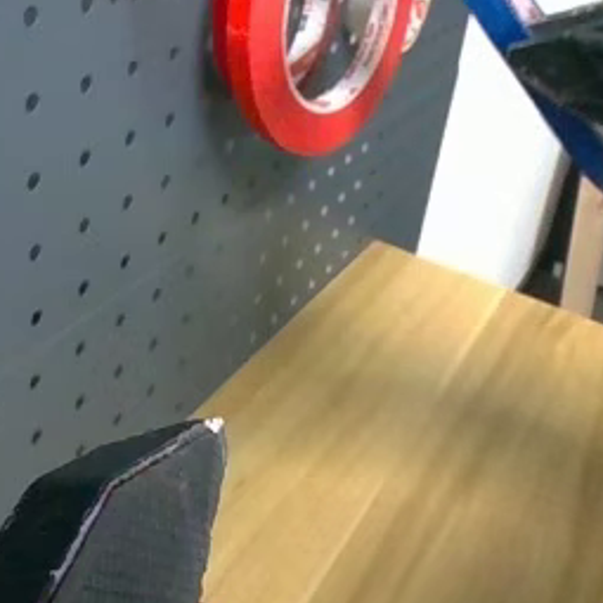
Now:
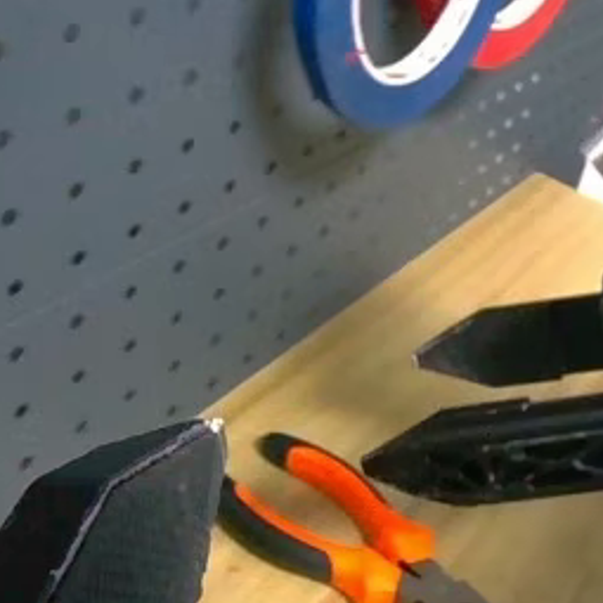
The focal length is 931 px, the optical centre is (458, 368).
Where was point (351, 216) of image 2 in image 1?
[181, 322]
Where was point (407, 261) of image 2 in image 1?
[249, 357]
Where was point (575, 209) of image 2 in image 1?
[422, 271]
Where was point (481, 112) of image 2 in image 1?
[311, 191]
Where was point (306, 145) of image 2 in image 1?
[122, 257]
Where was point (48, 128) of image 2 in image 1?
out of view
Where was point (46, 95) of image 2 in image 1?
out of view
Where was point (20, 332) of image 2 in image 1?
out of view
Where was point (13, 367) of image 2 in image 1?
out of view
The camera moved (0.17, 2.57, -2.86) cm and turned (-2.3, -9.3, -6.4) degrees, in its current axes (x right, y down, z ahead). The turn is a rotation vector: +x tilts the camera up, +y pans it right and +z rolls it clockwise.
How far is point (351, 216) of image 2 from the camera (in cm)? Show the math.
Same point in image 1: (181, 322)
Lens distortion: small
Corrected for the turn = (181, 322) rotated by (2.3, 9.3, 6.4) degrees = (347, 265)
Disparity in y = 265 - 216 = 49 px
Pixels from centre = 265 - 368 = -103 px
Depth = (focal length · move down - pixels from centre · move ahead) / disparity = (931 · 2.57 - (-103) · (-2.86)) / 49 = (2392.67 - 294.58) / 49 = 2098.09 / 49 = 42.8 cm
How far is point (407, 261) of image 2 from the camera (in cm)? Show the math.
Same point in image 1: (249, 357)
Lens distortion: small
Corrected for the turn = (249, 357) rotated by (2.3, 9.3, 6.4) degrees = (407, 306)
Disparity in y = 306 - 261 = 45 px
Pixels from centre = 306 - 368 = -62 px
Depth = (focal length · move down - pixels from centre · move ahead) / disparity = (931 · 2.57 - (-62) · (-2.86)) / 45 = (2392.67 - 177.32) / 45 = 2215.35 / 45 = 49.2 cm
